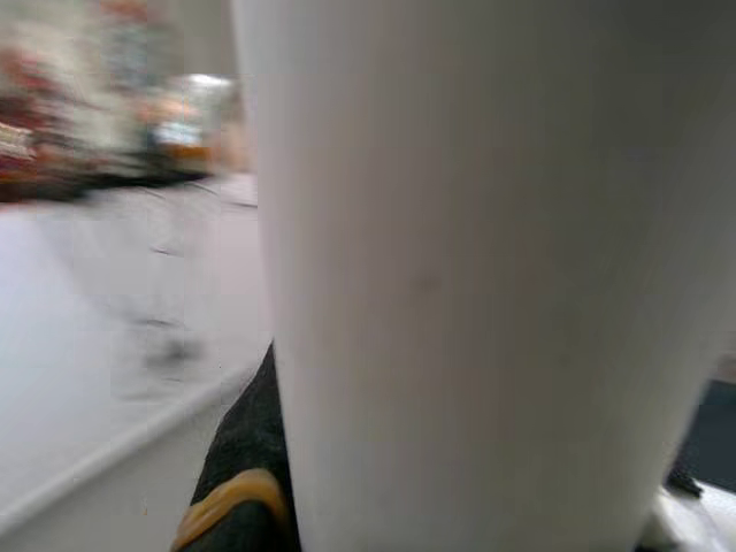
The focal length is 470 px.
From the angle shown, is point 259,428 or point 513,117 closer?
point 513,117

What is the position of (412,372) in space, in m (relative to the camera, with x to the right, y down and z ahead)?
(0.005, 0.011, 0.051)

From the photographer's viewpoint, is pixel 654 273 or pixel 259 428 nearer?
pixel 654 273

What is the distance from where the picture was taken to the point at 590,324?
0.047 metres

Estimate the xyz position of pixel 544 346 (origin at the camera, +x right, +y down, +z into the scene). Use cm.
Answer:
(1.8, 0.8, 4.8)

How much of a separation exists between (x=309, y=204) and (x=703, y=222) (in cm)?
3.8

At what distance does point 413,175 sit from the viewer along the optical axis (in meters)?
0.043

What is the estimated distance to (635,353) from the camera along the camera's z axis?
49mm

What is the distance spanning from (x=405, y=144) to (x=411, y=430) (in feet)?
0.106

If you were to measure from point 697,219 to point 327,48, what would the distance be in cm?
3.8

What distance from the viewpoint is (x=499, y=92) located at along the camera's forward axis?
0.039 meters

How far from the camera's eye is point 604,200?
4.2cm

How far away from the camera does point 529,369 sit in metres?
0.049

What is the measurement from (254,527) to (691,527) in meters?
0.059

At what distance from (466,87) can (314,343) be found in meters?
0.032

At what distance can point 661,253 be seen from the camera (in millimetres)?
44

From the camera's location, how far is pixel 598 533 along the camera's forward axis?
0.061 meters

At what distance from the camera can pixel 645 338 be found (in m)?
0.048

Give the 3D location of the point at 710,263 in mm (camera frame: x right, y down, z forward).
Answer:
(34, -1, 46)
